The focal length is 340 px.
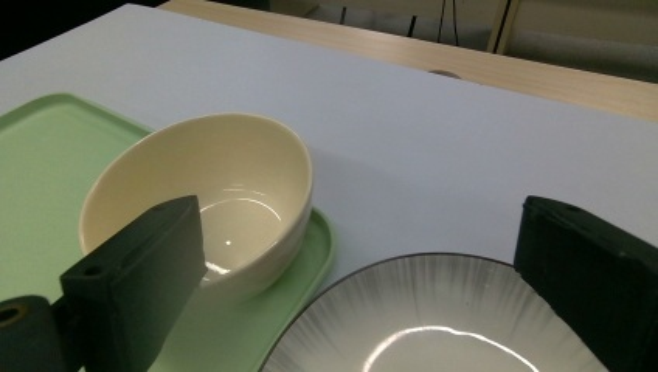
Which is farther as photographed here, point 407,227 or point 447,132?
point 447,132

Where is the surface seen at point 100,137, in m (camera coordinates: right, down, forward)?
(-0.216, -0.046, 0.317)

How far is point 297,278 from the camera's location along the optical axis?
0.203 metres

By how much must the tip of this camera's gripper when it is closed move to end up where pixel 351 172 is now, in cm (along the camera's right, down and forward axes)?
(0.9, -1.6, 15.0)

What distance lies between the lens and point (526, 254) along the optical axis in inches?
3.15

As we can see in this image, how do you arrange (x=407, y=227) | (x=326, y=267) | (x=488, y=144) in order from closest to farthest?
(x=326, y=267)
(x=407, y=227)
(x=488, y=144)

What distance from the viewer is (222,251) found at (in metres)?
0.220

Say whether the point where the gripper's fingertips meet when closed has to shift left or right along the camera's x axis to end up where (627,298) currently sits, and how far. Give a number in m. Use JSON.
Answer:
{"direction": "right", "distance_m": 0.043}

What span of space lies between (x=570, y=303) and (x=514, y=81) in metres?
0.367

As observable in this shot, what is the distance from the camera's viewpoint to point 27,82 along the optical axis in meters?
0.413

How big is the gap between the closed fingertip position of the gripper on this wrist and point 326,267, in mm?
97

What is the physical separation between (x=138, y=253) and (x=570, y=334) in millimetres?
184

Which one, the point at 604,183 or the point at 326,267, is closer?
the point at 326,267

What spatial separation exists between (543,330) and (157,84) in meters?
0.416

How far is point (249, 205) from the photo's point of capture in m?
0.245

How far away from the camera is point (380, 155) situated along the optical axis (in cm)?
27.3

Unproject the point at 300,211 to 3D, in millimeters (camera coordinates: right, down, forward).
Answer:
(-14, 13, 168)

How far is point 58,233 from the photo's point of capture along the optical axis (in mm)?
243

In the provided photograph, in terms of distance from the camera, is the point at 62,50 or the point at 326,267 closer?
the point at 326,267

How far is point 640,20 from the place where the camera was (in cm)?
102.0

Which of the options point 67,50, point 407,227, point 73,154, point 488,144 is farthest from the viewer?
point 67,50

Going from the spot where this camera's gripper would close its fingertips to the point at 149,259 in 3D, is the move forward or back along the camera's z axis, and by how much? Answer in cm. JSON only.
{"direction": "back", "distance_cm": 4.7}

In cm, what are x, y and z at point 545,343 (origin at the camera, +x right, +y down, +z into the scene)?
(10.3, 7.5, 15.9)

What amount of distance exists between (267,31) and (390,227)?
41.1 cm

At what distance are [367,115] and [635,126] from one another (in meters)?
0.218

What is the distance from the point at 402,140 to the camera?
28.4cm

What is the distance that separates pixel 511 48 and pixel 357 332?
155.2 centimetres
